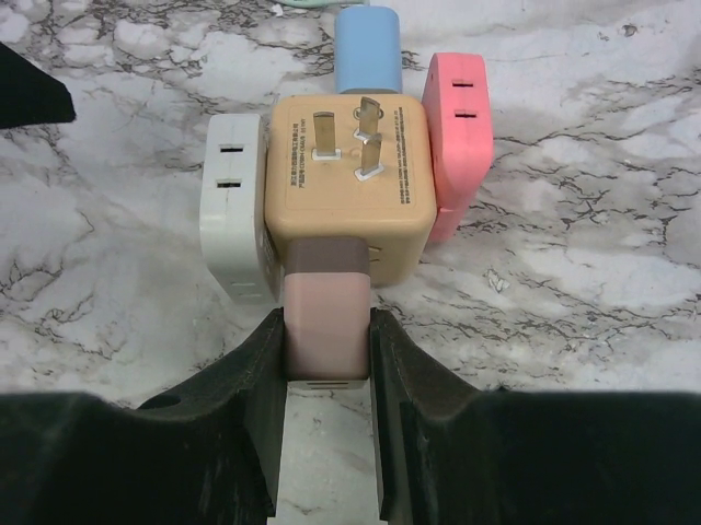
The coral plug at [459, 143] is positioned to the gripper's right.
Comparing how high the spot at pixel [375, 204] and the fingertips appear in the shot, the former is higher.
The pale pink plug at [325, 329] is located 0.8 inches from the end effector's fingertips.
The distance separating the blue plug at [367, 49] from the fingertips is 4.1 inches.
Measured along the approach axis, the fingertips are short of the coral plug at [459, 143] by 1.3 inches.
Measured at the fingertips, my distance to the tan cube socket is 1.8 inches.
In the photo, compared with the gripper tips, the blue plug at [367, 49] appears higher.
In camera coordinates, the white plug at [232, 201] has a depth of 5.0 inches.
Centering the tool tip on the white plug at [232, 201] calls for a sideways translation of 1.2 inches left.
